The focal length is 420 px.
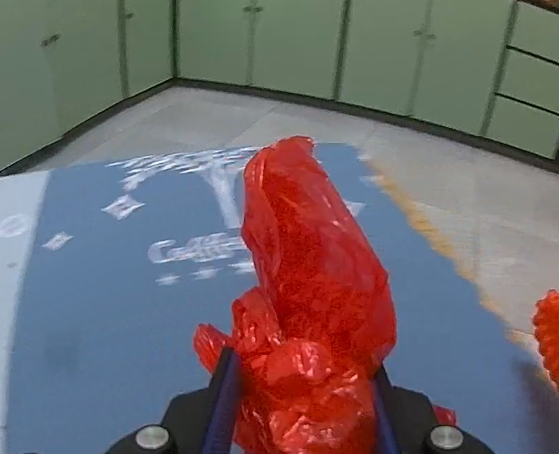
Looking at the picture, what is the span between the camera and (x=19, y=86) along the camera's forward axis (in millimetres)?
1296

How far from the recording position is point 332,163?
0.43 metres

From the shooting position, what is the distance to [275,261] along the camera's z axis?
4.37 inches

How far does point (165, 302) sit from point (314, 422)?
192 mm

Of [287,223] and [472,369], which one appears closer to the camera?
[287,223]

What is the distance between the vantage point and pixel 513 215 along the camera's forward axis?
4.489ft

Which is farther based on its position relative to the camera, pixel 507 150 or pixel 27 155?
pixel 507 150

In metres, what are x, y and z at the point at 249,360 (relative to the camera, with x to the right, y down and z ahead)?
(-0.008, 0.035, 0.107)

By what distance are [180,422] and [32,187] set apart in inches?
14.67

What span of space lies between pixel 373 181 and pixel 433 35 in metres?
1.59

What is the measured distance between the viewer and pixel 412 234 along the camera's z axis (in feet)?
1.13

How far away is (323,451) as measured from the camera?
8.5cm

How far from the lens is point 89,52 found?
1.59 meters

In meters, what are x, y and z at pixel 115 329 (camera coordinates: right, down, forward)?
(-0.101, 0.062, 0.241)

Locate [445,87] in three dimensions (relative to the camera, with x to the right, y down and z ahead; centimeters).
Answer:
(74.7, -64.9, 175.9)

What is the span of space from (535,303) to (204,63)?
1.95 metres

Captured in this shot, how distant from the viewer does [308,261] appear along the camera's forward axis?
0.11m

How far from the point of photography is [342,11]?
175.2 cm

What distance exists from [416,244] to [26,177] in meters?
0.38

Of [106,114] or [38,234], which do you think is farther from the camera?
[106,114]

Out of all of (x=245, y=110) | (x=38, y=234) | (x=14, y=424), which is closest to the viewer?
(x=14, y=424)

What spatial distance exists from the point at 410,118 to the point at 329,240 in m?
1.97

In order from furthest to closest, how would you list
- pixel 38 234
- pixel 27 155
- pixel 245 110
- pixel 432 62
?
pixel 245 110, pixel 432 62, pixel 27 155, pixel 38 234
